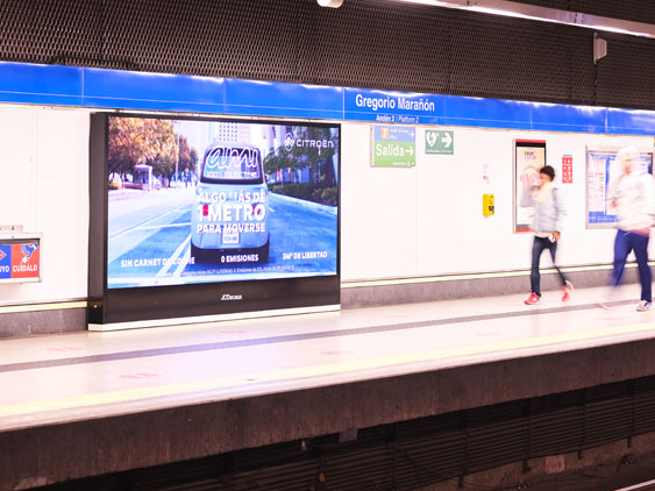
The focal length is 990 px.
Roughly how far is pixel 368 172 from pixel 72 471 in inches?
255

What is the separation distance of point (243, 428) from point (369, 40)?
6.19 m

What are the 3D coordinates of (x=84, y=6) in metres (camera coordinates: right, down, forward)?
(-2.21, -2.18, 8.82)

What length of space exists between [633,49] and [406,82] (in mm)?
4396

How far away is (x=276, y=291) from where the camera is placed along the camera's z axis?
10.2 metres

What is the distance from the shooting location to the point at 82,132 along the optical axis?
29.3ft

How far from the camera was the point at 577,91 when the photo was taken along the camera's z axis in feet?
43.9

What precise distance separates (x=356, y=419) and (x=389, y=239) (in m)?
4.94

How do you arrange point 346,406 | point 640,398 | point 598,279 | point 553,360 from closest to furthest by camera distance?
1. point 346,406
2. point 553,360
3. point 640,398
4. point 598,279

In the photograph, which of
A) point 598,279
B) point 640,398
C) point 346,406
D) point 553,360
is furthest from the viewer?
point 598,279

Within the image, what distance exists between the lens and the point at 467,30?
12.1m

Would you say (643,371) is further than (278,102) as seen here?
No

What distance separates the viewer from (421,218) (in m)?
11.7

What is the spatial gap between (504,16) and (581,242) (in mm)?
3331

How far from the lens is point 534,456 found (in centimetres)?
895

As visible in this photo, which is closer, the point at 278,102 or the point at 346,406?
the point at 346,406

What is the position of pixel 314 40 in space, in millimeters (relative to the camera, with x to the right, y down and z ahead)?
(-138, -2216, 10588)

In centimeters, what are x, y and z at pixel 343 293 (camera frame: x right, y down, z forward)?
(18, 54, 1107)

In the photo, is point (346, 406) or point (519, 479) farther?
point (519, 479)

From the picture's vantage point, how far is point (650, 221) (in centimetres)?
1015

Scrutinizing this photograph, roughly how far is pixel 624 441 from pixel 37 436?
21.6 feet

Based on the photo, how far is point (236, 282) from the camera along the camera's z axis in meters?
9.89

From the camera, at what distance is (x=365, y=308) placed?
11.2 m
